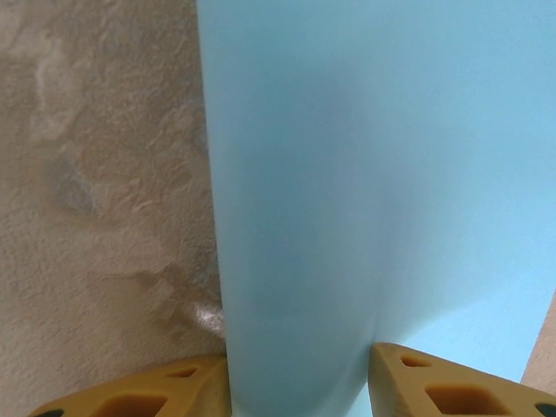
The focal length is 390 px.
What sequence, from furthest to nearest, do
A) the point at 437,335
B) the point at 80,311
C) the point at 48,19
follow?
the point at 437,335 → the point at 80,311 → the point at 48,19

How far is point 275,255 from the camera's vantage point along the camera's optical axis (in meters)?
0.07

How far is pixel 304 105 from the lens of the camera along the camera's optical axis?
6.5 centimetres

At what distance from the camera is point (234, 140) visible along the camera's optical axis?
0.07 meters

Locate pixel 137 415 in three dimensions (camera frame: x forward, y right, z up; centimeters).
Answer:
(7.3, -2.6, -3.9)

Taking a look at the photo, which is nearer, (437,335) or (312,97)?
(312,97)

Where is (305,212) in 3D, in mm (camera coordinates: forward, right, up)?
(73, 5, -1)

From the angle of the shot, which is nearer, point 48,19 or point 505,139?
point 48,19

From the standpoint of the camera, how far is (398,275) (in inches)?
3.36

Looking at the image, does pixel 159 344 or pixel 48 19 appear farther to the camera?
pixel 159 344

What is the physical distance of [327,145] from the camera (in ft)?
0.23

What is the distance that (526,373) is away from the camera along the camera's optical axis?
0.390 feet

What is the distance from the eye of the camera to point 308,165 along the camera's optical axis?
7.0 centimetres

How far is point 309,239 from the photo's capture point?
0.246 ft

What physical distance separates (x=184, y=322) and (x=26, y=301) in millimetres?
29

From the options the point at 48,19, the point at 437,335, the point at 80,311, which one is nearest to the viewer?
the point at 48,19

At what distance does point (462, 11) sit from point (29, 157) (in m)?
0.07

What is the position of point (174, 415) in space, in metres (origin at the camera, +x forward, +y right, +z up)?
(0.062, -0.017, -0.033)

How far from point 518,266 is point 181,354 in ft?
0.28

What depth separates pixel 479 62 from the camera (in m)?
0.07

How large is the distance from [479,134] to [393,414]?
0.06m

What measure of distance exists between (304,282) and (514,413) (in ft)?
0.13

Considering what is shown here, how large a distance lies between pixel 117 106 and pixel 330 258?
47 millimetres
